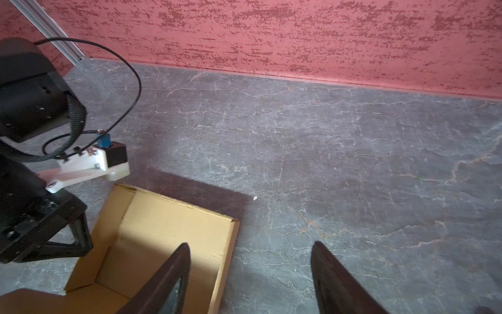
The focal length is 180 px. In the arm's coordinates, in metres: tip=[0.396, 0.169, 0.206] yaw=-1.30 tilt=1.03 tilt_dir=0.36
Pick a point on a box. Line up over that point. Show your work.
Box: pixel (145, 223)
Where the gripper would land: (265, 262)
Error right in the picture ≈ -0.199 m
Error up in the picture ≈ 0.055 m
Picture right, in the arm's axes = (cos(yaw), sin(yaw)) = (cos(-1.30), sin(-1.30)) = (0.267, -0.964)
Picture up, in the arm's axes = (-sin(yaw), cos(yaw)) = (0.964, 0.267)
Move = error right * picture right + error up * picture up = -0.199 * (0.267, -0.964) + 0.055 * (0.964, 0.267) = (0.000, 0.207) m
Goal = tip + move = (0.396, 0.169) + (0.000, 0.207) = (0.396, 0.376) m
Distance to move = sqrt(0.000^2 + 0.207^2) = 0.207 m
Lined up already (within 0.02 m)? 0.207 >= 0.02, so no
